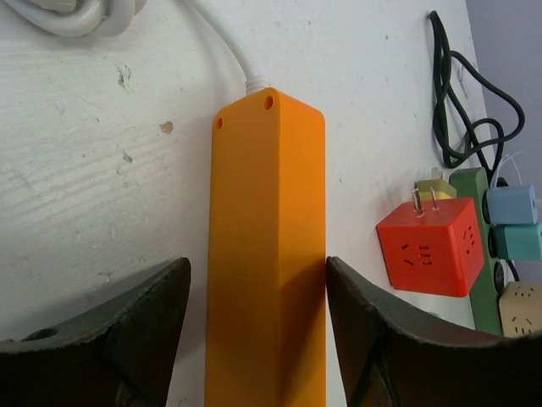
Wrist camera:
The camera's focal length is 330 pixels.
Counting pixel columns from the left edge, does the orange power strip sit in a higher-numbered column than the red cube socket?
no
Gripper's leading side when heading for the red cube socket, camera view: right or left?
right
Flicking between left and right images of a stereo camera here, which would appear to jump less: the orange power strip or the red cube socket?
the red cube socket
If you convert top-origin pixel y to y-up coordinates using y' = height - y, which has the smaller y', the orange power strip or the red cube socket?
the orange power strip
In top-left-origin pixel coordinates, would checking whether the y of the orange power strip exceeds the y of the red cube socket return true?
yes
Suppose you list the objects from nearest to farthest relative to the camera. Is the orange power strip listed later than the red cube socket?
no
